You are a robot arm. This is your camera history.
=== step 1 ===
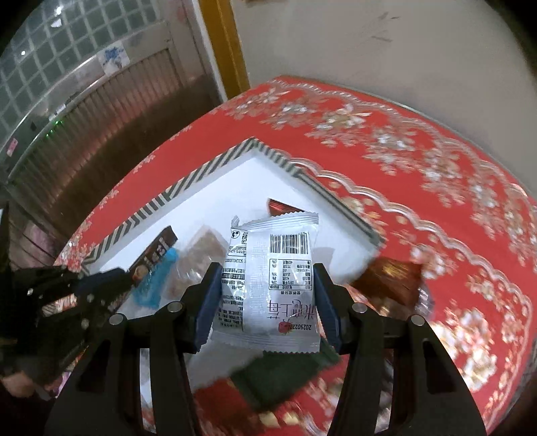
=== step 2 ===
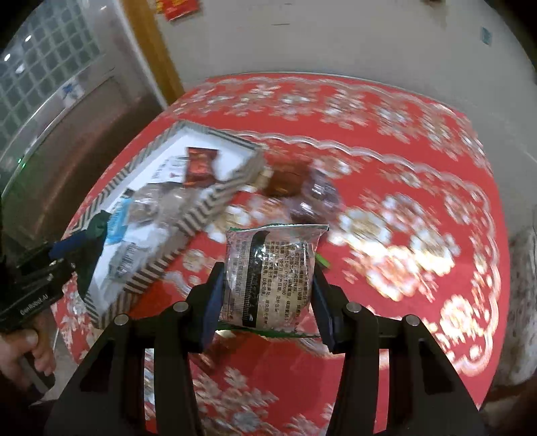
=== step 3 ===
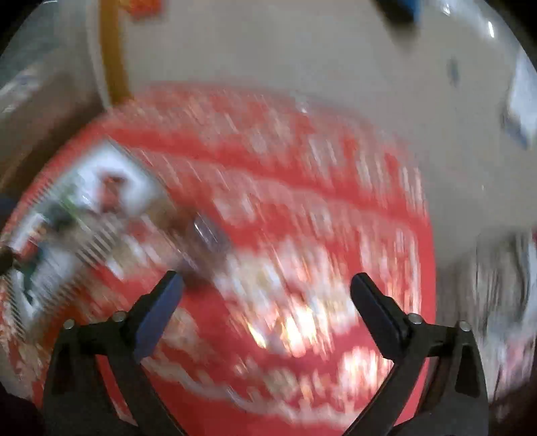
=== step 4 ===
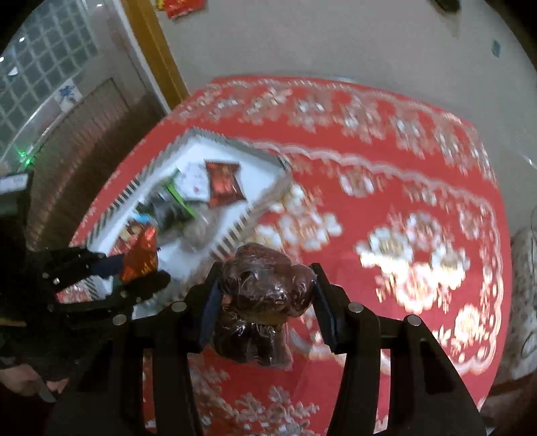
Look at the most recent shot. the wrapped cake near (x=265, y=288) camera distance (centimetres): 9.5
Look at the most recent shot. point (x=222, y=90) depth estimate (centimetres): 49.3
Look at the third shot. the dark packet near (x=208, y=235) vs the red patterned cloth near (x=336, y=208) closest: dark packet
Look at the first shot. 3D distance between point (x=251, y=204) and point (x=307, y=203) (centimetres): 6.8
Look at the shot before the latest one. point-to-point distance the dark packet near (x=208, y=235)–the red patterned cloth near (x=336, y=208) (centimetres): 17.3
